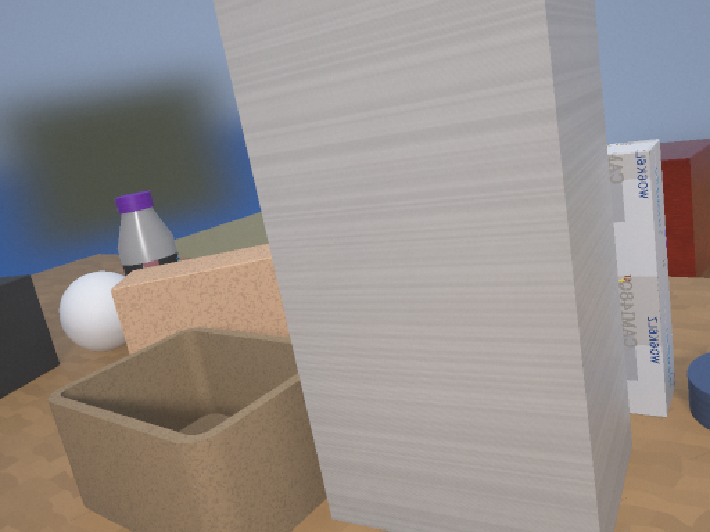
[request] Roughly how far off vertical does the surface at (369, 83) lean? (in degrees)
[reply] 0
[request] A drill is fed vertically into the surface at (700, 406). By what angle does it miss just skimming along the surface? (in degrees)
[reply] 0
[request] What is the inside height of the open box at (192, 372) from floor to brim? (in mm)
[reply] 56
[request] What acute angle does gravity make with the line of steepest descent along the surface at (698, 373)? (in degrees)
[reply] 90
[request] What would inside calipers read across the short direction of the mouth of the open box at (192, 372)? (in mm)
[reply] 86
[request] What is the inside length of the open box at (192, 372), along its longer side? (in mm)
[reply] 120
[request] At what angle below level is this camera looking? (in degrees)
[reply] 14
